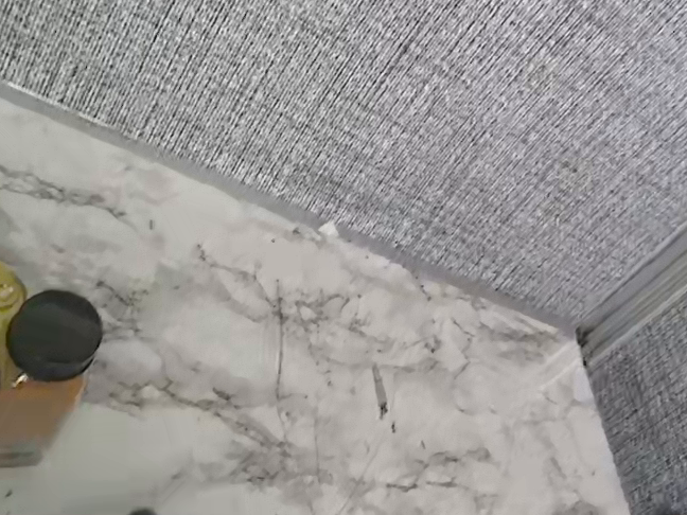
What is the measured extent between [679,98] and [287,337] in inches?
16.63

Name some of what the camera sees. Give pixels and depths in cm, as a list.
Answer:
- spice jar [30, 378]: 36.6 cm

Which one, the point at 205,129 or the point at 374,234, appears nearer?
the point at 205,129

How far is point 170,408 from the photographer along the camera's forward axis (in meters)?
0.498

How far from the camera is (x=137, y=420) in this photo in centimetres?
47.9

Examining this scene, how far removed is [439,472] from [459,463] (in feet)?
0.087

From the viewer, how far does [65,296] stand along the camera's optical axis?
14.82 inches

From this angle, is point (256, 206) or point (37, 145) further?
point (256, 206)

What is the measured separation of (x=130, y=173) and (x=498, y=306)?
41.4 cm

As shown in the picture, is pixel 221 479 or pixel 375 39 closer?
pixel 221 479

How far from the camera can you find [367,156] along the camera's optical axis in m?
0.693

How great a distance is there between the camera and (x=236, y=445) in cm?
51.1

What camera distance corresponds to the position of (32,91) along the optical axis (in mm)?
618

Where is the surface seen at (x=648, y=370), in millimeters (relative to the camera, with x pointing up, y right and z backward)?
(-116, 347, -810)

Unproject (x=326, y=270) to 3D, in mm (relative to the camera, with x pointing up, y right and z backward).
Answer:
(-8, -13, -662)

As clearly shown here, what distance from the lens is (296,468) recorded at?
0.527 metres

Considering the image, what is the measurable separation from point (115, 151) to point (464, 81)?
1.022 feet

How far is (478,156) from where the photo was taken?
0.697 metres
